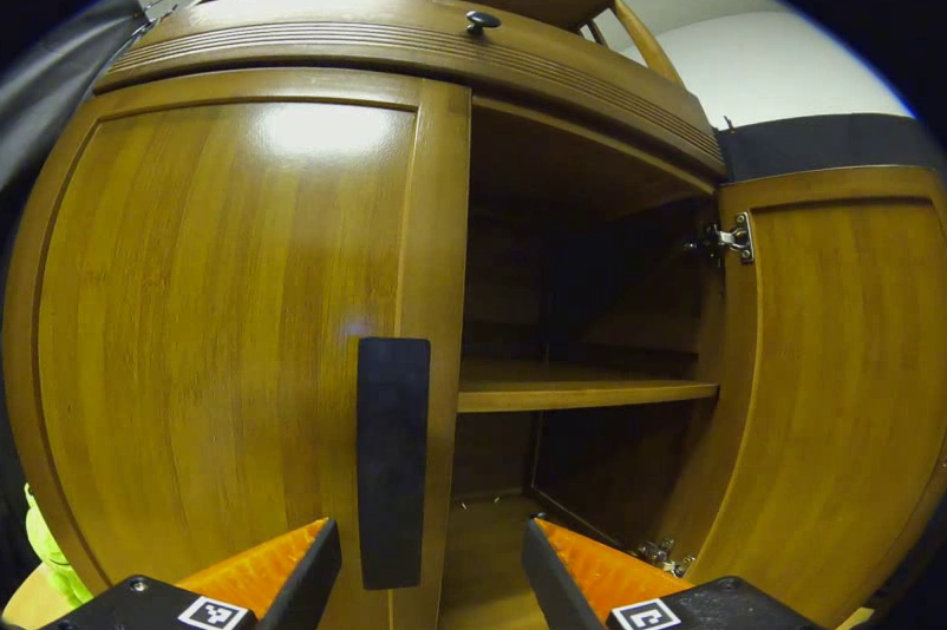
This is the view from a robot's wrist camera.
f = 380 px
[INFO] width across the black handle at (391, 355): 2.8 centimeters
